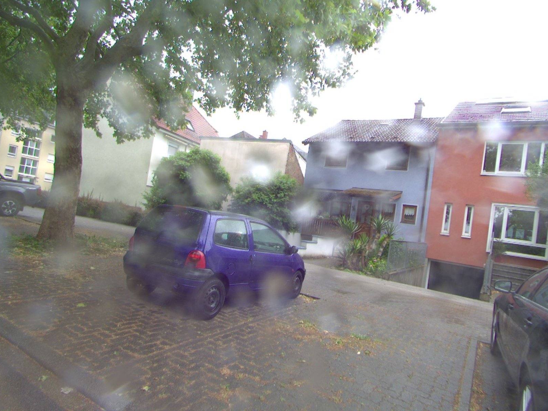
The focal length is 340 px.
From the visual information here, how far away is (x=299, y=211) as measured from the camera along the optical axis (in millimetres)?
19368

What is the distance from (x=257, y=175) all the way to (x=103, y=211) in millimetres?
8155

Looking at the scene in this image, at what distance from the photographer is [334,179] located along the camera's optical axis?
1859 centimetres

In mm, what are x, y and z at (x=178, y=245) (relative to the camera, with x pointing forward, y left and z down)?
(4559, 1258, 512)

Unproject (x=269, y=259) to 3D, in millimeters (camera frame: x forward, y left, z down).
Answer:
(5615, 70, 869)

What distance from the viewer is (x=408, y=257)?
12.4 meters

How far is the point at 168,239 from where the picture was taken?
4.64 metres

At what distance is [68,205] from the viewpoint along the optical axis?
8228mm

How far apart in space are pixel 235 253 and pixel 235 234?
0.44 metres

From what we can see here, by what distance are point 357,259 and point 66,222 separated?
8921 millimetres

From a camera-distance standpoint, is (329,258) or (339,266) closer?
(339,266)

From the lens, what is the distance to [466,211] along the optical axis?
1486cm

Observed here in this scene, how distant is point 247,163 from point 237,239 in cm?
1785

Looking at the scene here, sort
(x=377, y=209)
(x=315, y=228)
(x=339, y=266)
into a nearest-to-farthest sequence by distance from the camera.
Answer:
(x=339, y=266) < (x=377, y=209) < (x=315, y=228)

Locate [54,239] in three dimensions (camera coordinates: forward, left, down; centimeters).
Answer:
(796, 496, 76)

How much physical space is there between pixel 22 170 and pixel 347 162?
51.2 meters

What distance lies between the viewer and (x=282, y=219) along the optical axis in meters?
17.5

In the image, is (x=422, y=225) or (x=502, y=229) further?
(x=422, y=225)

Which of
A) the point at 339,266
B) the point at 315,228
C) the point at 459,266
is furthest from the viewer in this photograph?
the point at 315,228

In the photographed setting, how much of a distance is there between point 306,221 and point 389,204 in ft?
15.7

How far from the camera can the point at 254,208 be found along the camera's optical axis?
18010 mm

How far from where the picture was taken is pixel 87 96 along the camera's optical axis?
8.41 m

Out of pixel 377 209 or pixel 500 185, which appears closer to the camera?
pixel 500 185
